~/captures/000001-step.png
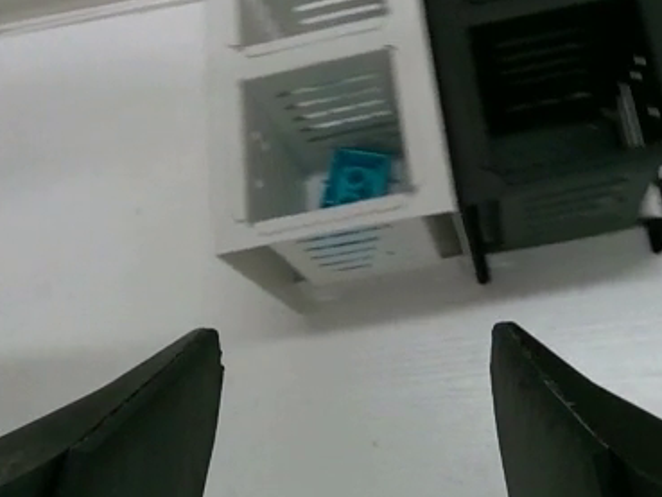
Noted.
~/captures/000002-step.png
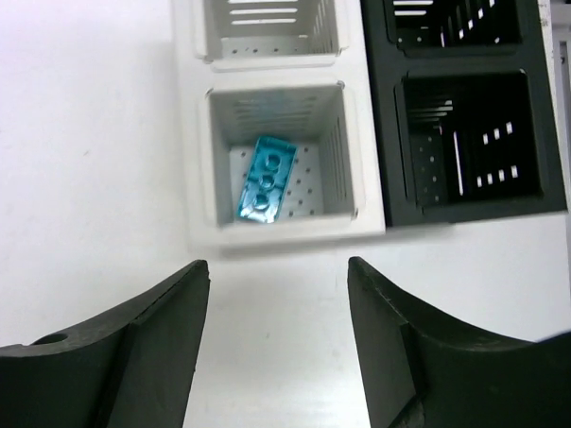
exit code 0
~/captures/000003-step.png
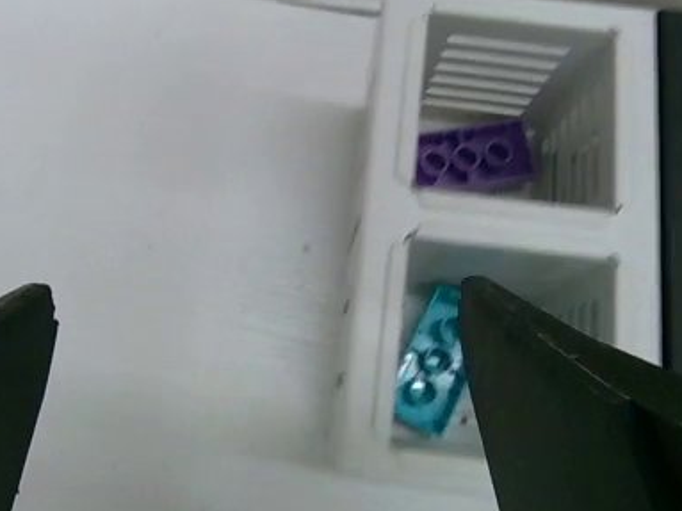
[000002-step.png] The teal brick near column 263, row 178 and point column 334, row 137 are 0.07 meters apart.
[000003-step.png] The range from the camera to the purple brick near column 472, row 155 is 0.36 meters.
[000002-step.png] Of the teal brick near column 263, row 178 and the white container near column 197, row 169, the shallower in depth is the white container.
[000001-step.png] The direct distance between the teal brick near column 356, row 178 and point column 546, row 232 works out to 0.11 meters.
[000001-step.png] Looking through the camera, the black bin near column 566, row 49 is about 0.34 meters away.
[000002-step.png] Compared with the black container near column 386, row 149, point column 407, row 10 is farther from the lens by 0.09 meters.
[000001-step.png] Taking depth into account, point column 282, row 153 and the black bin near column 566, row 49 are 0.16 meters apart.
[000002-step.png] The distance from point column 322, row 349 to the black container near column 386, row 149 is 0.19 meters.
